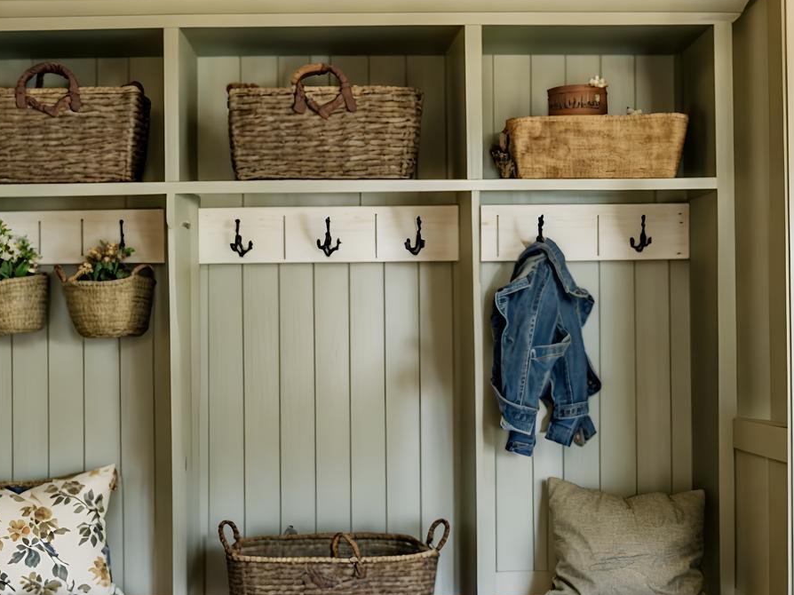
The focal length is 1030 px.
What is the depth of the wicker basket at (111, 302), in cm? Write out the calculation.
Endpoints: (57, 276), (154, 276)
True size ≈ 25.9 cm
Size in pixels = 154 - 57 = 97 px
Distance from the camera = focal length · true size / size in pixels = 1030 · 25.9 / 97 = 275.0 cm
